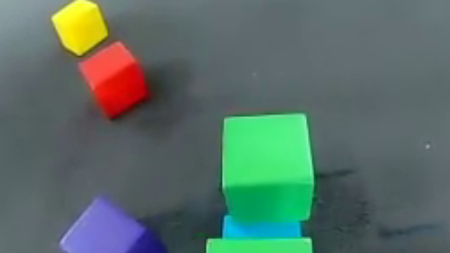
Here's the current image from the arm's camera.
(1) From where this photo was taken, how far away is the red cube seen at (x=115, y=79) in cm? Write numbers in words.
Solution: twenty centimetres
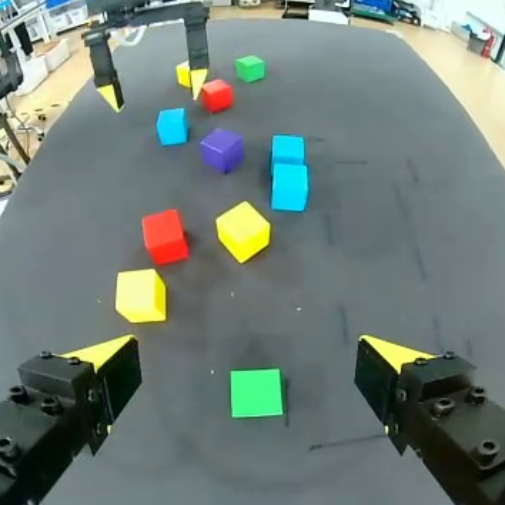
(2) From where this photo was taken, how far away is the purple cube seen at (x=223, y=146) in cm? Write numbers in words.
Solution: twenty-eight centimetres
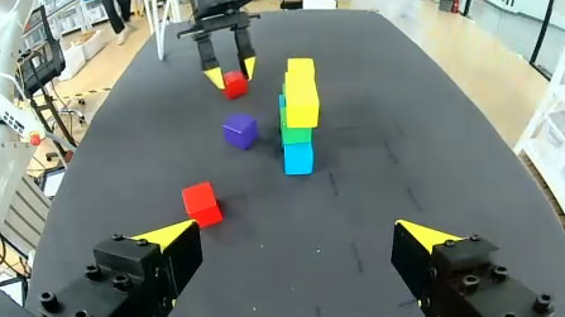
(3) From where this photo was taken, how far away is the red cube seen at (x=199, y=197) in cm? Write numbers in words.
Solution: twenty-four centimetres
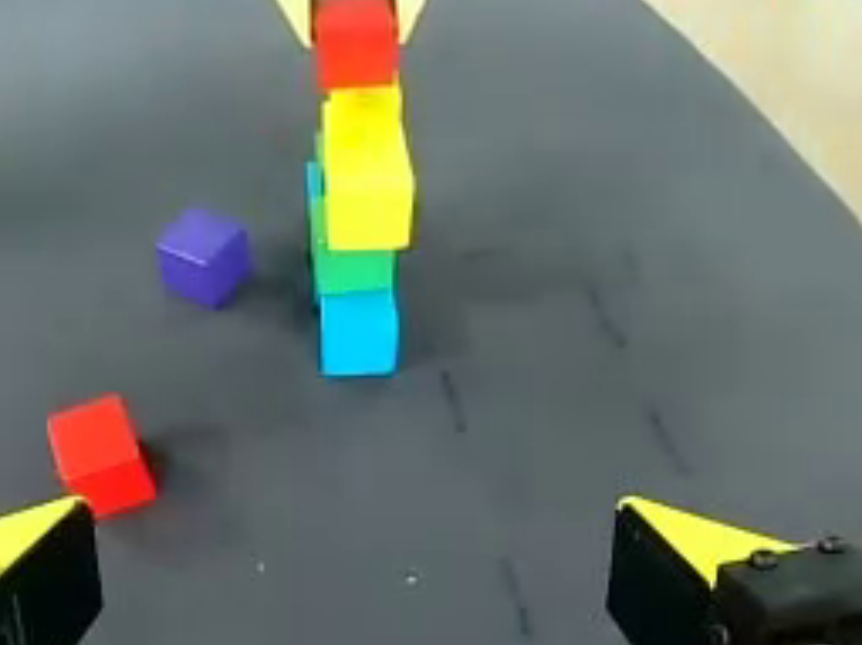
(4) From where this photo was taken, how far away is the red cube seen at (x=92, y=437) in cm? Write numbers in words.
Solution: twenty-four centimetres
